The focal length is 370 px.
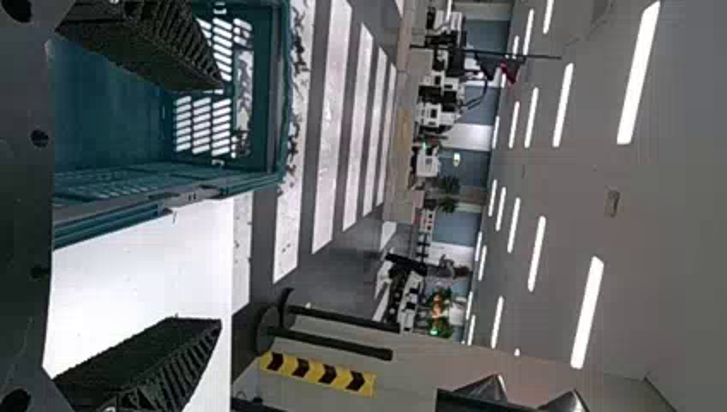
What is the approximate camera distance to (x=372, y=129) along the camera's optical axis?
500.6 cm

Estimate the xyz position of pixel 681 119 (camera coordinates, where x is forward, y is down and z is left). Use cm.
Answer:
(273.2, -63.1, -235.8)

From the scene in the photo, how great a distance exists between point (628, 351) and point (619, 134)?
2033 mm

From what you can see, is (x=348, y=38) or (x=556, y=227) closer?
(x=348, y=38)

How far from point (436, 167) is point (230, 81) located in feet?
31.28

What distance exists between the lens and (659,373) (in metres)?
2.57

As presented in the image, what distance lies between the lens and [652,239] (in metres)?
2.87

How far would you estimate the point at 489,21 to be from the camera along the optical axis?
1275.5 cm

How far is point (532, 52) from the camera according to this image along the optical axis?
8649mm

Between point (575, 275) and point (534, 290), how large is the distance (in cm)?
170.1

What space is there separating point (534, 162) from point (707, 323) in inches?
218.39

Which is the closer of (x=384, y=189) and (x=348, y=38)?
(x=348, y=38)

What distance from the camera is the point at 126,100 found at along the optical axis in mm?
404

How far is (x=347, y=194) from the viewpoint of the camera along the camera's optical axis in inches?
164.77

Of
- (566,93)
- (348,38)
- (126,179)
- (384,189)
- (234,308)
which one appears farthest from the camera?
(384,189)

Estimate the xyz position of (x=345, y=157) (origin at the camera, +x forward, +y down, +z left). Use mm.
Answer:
(3929, -498, 191)

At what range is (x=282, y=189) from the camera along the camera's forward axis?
8.349 feet

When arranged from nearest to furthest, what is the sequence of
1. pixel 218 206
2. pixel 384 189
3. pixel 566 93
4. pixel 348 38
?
pixel 218 206 → pixel 348 38 → pixel 566 93 → pixel 384 189

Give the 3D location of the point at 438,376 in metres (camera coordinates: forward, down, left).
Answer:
(2.535, 1.182, -0.510)

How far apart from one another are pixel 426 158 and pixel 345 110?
579.5 centimetres

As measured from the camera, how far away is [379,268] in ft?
24.13

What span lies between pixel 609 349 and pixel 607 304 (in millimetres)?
402

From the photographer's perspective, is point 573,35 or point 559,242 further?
point 573,35
